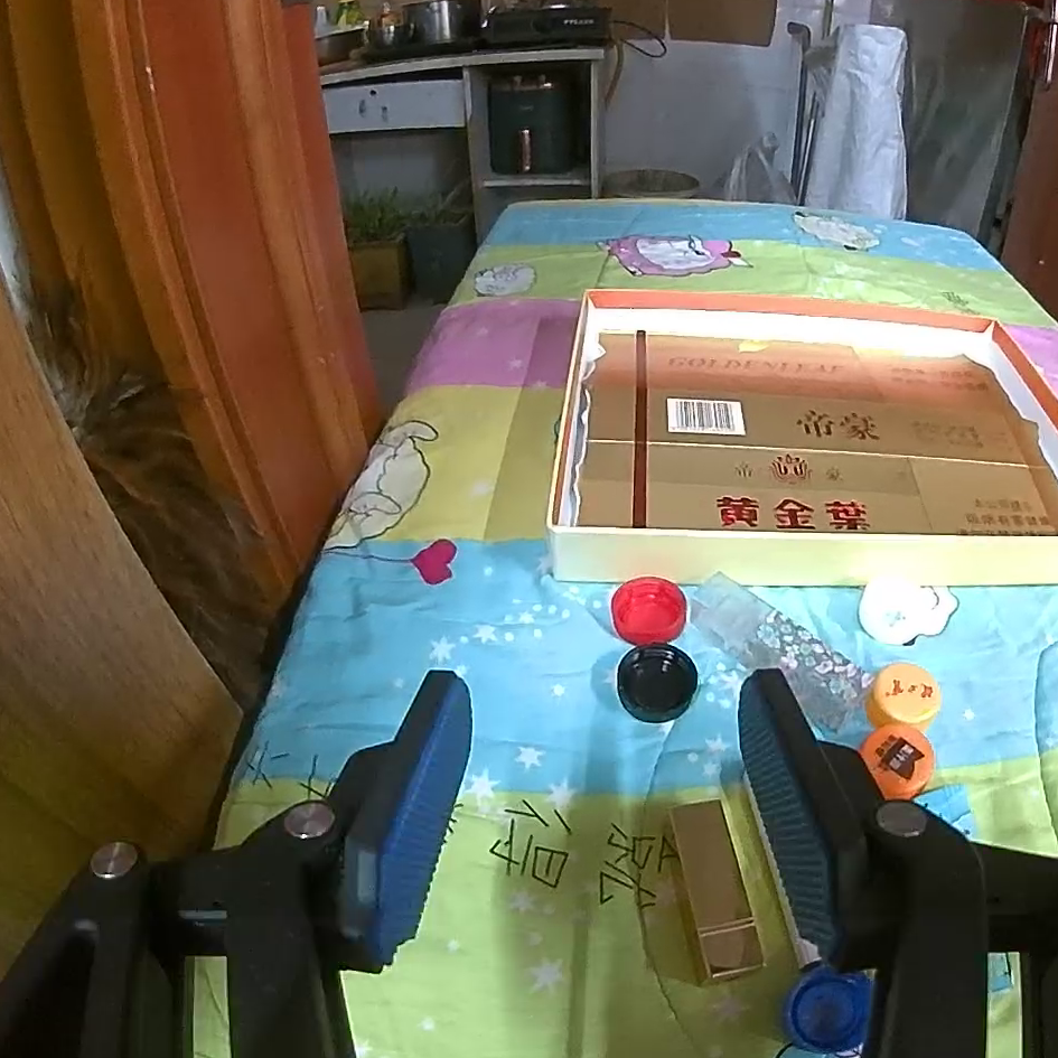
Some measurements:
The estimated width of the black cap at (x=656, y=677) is 3.0cm.
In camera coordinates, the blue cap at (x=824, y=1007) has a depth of 16.1cm.
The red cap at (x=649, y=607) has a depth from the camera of 28.4cm.
